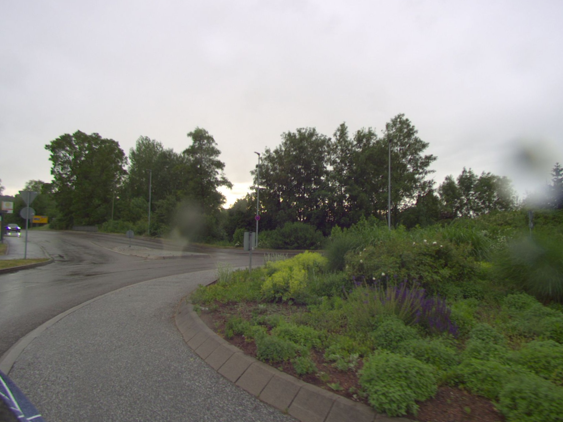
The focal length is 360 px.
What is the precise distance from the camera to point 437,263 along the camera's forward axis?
6200 mm

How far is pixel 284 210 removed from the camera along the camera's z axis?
31.4 meters

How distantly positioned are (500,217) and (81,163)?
67.1 metres

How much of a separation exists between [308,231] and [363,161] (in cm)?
771

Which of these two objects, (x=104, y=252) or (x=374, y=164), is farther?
(x=374, y=164)

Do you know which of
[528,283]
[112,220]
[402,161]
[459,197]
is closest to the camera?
[528,283]

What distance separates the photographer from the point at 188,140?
36.7m

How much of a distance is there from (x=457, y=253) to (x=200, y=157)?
111 ft

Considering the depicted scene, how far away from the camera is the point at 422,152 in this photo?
3230cm

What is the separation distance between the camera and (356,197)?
1168 inches

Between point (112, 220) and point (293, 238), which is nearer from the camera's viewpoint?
point (293, 238)

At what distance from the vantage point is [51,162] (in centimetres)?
7125

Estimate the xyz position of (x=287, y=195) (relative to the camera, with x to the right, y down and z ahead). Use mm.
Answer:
(512, -1339, 32154)

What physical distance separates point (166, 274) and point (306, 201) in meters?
20.9

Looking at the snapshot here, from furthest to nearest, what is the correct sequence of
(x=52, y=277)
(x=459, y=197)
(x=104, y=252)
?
(x=459, y=197), (x=104, y=252), (x=52, y=277)

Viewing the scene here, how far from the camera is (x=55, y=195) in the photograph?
71574mm

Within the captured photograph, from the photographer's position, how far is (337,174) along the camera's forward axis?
110 ft

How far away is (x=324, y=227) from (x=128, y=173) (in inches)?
2087

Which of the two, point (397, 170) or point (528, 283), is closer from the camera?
point (528, 283)

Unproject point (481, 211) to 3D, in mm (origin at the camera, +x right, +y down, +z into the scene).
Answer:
(22439, 97, 39427)

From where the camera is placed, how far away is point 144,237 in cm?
4663

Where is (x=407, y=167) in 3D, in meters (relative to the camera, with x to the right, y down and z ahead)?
(11.38, -3.83, 31.88)

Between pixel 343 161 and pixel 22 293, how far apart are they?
89.8 feet
